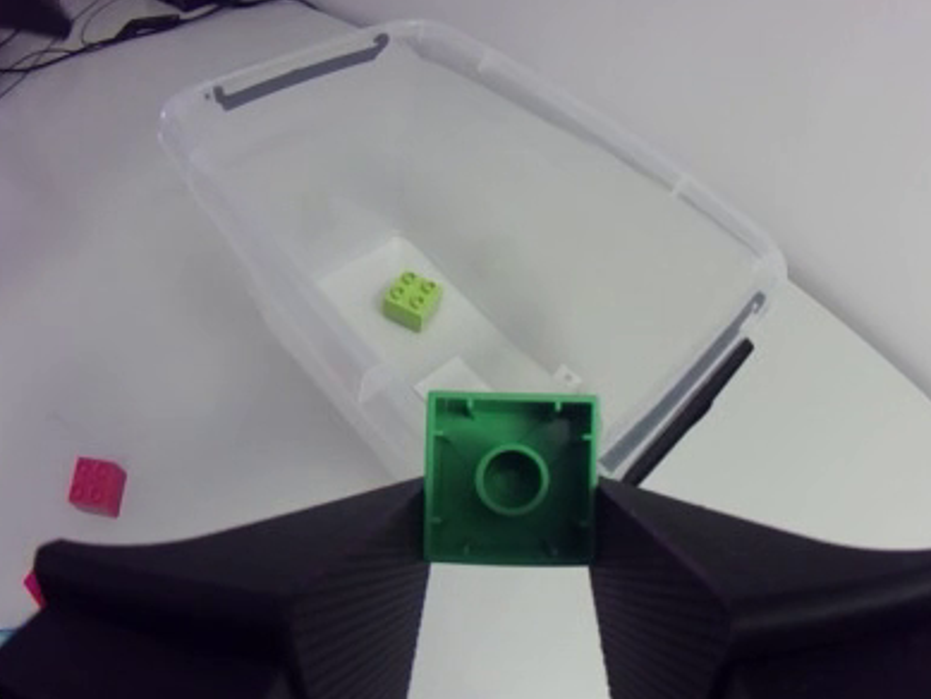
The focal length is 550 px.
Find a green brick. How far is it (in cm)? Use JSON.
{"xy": [508, 441], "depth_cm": 10.1}
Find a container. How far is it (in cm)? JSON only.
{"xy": [386, 159], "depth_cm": 37.1}
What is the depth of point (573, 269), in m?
0.339
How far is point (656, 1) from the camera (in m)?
0.425
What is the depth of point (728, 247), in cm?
24.8
